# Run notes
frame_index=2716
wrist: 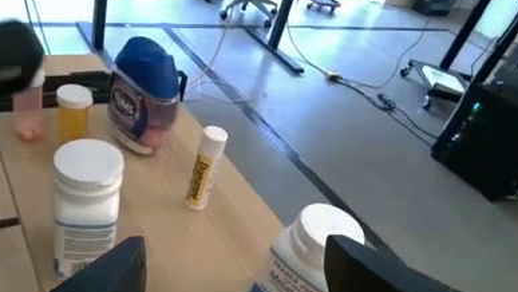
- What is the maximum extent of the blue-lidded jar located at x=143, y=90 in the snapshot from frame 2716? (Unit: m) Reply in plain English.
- It comes to about 0.095 m.
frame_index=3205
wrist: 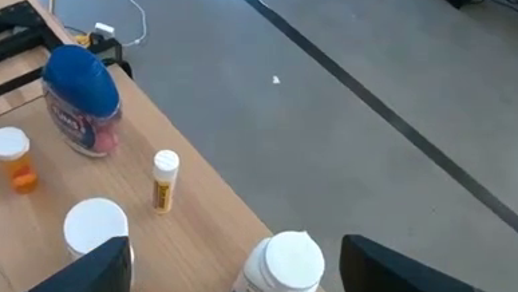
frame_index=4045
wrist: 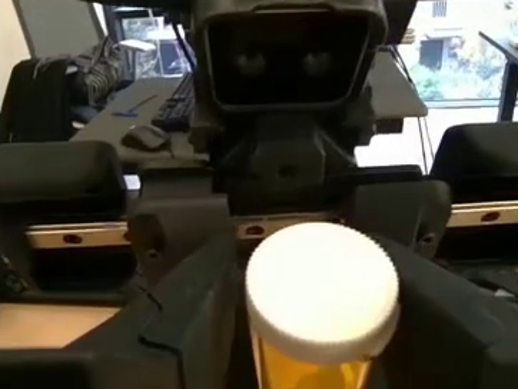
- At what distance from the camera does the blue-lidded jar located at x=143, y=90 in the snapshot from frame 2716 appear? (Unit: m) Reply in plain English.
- Looks like 0.353 m.
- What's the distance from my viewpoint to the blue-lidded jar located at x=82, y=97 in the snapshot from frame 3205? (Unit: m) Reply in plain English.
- About 0.323 m from the camera.
